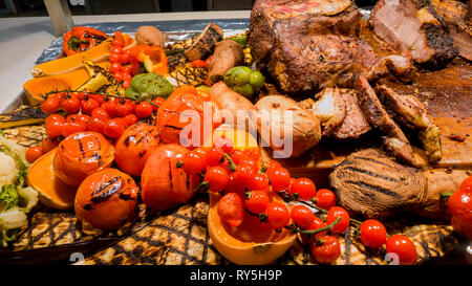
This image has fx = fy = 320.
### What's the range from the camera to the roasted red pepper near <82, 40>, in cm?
61.3 centimetres

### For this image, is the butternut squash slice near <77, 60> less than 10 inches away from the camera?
no

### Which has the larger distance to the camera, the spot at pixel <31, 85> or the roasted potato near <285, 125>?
the spot at pixel <31, 85>

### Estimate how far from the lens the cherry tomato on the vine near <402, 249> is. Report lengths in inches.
12.2 inches

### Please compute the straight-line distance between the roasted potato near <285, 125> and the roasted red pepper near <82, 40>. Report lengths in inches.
18.2 inches

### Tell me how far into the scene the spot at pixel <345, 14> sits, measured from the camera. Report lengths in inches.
19.4 inches

